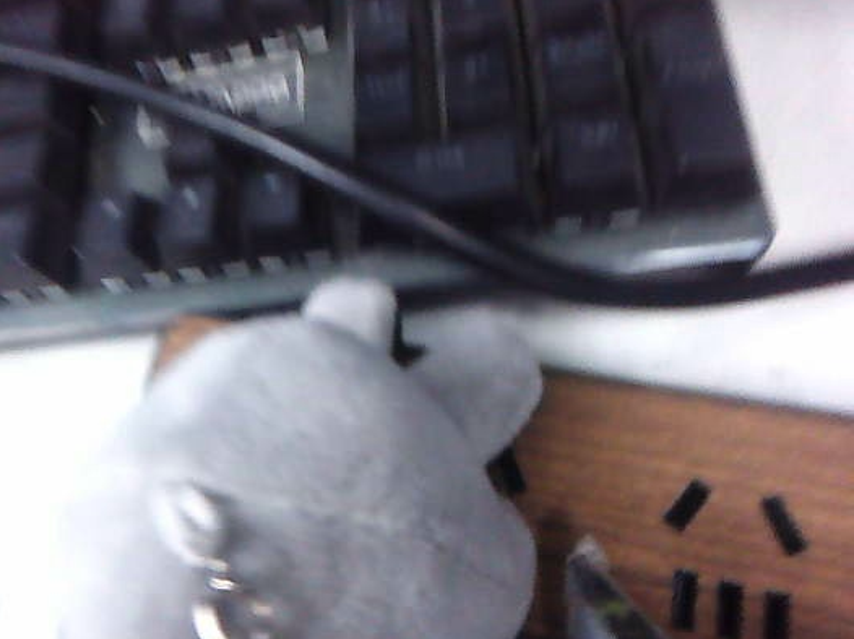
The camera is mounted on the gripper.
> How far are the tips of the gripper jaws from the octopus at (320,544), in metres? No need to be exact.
0.02
